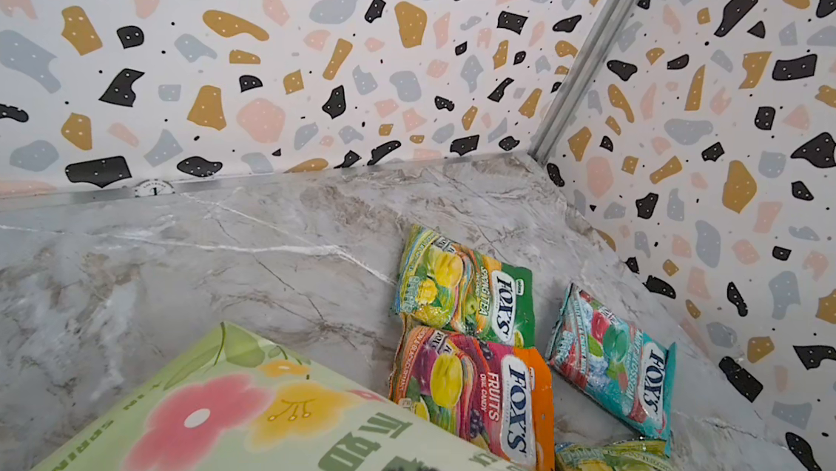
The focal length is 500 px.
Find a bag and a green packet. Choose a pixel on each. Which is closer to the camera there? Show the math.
Bag: at (473, 386), depth: about 45.4 cm
Green packet: at (463, 293), depth: about 53.0 cm
Compare the depths: 45.4 < 53.0
Answer: bag
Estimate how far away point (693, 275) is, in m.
0.704
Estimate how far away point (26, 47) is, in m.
0.411
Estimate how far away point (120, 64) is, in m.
0.458
